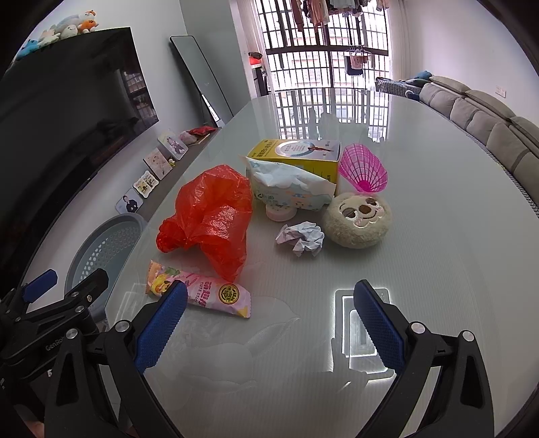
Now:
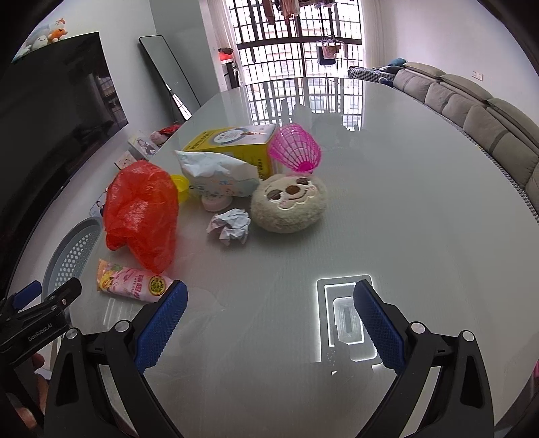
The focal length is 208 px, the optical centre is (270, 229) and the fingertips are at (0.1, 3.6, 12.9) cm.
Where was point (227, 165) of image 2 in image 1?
[305, 179]
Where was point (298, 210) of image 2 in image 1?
[371, 229]
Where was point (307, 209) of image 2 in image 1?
[378, 228]
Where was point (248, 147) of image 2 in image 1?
[319, 163]
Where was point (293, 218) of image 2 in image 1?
[367, 236]
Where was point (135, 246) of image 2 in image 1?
[217, 253]
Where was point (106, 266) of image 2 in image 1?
[160, 269]
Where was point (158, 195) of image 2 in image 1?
[246, 204]
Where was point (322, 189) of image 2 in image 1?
[388, 210]
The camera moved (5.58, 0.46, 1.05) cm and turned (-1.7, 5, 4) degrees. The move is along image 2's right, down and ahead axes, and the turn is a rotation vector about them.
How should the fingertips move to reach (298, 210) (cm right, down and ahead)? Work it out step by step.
In image 1: (371, 229)
Lens distortion: too large to triangulate
Estimated depth ≈ 17.9 cm
Right of the camera = (x − centre x) × depth / focal length = (298 − 270) × 17.9 / 208 = 2.4 cm
Down from the camera = (y − centre y) × depth / focal length = (210 − 229) × 17.9 / 208 = -1.6 cm
From the fingertips = (right, down, depth) − fingertips = (2.4, -1.6, 17.9) − (0.1, 3.6, 12.9) = (2.3, -5.2, 5.0) cm
Would the fingertips close on that exact spot? no
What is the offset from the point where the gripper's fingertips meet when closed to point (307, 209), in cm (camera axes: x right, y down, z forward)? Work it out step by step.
In image 1: (378, 228)
Lens distortion: too large to triangulate
Estimated depth ≈ 18.1 cm
Right of the camera = (x − centre x) × depth / focal length = (307 − 270) × 18.1 / 208 = 3.2 cm
Down from the camera = (y − centre y) × depth / focal length = (209 − 229) × 18.1 / 208 = -1.7 cm
From the fingertips = (right, down, depth) − fingertips = (3.2, -1.7, 18.1) − (0.1, 3.6, 12.9) = (3.1, -5.3, 5.2) cm
Would the fingertips close on that exact spot? no
